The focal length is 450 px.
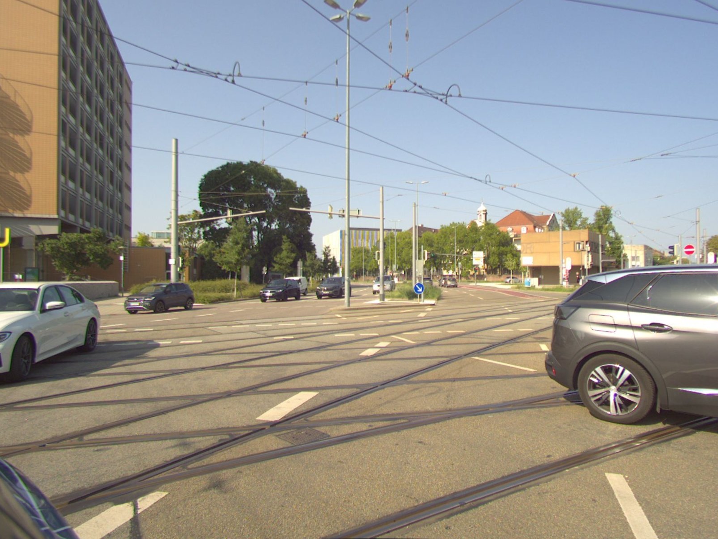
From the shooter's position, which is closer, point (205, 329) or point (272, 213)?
point (205, 329)

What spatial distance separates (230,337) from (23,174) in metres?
47.2

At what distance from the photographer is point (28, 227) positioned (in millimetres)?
46075

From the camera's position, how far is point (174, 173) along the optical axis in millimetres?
30426

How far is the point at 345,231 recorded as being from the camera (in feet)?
71.3

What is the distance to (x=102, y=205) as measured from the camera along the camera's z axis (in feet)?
218

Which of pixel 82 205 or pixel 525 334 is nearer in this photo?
pixel 525 334

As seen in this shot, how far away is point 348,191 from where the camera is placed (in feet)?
71.6

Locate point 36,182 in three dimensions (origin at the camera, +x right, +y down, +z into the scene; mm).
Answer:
(-31973, -8437, 46026)

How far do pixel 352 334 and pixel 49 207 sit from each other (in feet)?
156

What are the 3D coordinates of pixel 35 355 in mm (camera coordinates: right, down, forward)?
(-5170, 1328, 7435)

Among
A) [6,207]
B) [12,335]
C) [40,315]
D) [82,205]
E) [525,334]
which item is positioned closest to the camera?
[12,335]

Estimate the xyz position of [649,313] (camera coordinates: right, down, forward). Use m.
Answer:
(2.79, 0.41, 4.18)

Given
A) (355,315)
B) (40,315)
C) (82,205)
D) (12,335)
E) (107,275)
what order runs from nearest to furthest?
(12,335) → (40,315) → (355,315) → (107,275) → (82,205)

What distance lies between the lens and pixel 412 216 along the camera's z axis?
114 feet

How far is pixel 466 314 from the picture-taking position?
56.4 feet

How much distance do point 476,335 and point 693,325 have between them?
6.46 m

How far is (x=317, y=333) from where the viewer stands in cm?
1122

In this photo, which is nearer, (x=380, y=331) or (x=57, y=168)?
(x=380, y=331)

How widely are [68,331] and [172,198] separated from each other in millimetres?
23571

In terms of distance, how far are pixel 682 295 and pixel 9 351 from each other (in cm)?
870

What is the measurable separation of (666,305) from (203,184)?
75944mm

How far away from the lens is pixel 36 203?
45988mm
